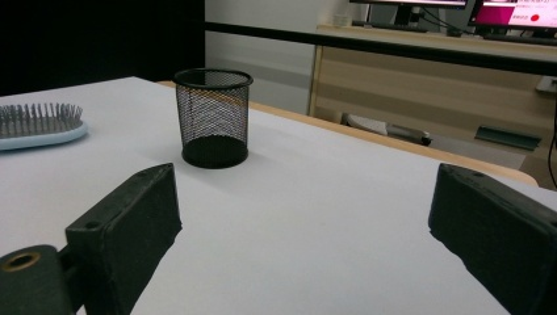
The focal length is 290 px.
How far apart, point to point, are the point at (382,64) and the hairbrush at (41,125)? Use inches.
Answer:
51.9 inches
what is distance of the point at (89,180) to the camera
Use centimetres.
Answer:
29.1 centimetres
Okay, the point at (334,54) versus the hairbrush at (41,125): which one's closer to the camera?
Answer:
the hairbrush at (41,125)
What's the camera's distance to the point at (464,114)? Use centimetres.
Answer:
124.7 centimetres
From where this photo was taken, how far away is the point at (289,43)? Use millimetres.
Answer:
1497 millimetres
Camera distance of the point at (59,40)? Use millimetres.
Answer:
1231 millimetres
